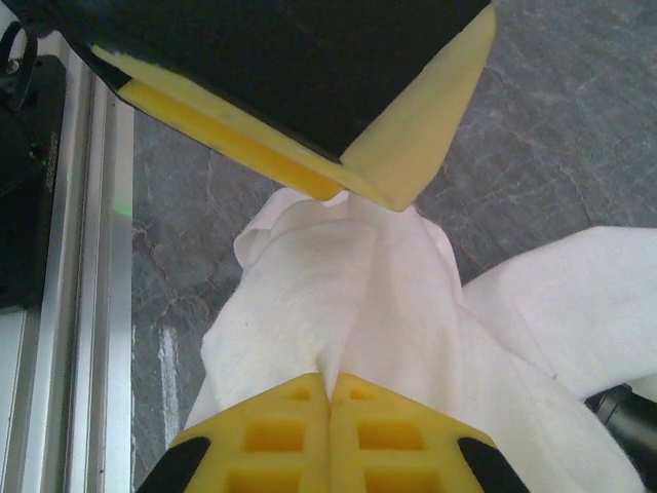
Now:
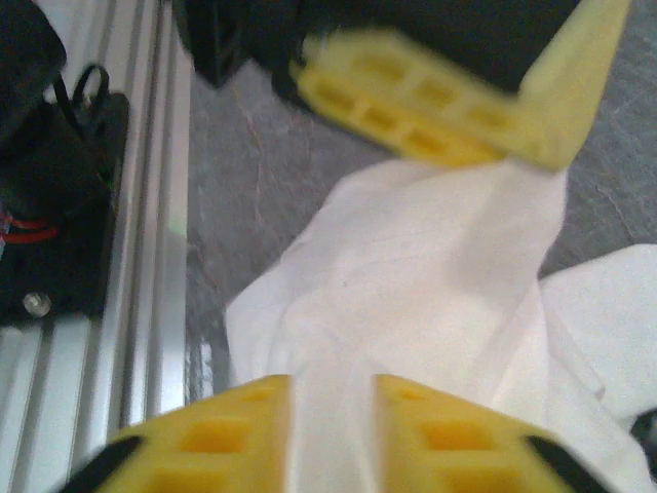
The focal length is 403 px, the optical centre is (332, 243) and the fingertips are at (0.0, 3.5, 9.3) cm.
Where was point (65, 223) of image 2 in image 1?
out of view
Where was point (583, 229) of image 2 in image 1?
[544, 211]
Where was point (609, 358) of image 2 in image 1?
[562, 343]
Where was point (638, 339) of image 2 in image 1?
[590, 323]
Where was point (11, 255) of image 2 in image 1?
out of view
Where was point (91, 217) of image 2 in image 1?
[23, 197]
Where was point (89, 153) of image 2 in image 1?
[18, 124]
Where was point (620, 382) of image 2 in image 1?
[572, 365]
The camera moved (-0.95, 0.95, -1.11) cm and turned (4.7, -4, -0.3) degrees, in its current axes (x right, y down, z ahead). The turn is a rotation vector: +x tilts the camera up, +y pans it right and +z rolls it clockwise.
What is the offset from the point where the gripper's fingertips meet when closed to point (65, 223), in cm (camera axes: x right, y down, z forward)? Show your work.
Match in image 1: out of view, so can't triangulate
Estimated depth ~ 26.7 cm
Right of the camera ~ -18.0 cm
Down from the camera ~ -1.3 cm
From the fingertips = (right, down, depth) - fingertips = (-18.0, -1.3, 26.7) - (0.0, 3.5, 9.3) = (-18.0, -4.8, 17.4) cm
If I closed now, would that point be between the fingertips? no
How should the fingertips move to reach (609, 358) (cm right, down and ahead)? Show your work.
Match in image 1: (562, 343)
Lens distortion: small
With the camera's turn undone = (562, 343) rotated by (-4.7, 4, 0.3) degrees = (607, 386)
Shift in y = 386 - 358 = 28 px
Pixels from centre = 386 - 243 = 143 px
Depth = (focal length * move down - pixels from centre * move ahead) / shift = (403 * 0.95 - 143 * (-1.11)) / 28 = (382.85 - (-158.73)) / 28 = 541.58 / 28 = 19.3 cm
Right of the camera ~ 13.4 cm
Down from the camera ~ 5.7 cm
From the fingertips = (right, down, depth) - fingertips = (13.4, 5.7, 19.3) - (0.0, 3.5, 9.3) = (13.4, 2.2, 10.0) cm
If I closed now, would that point be between the fingertips? no
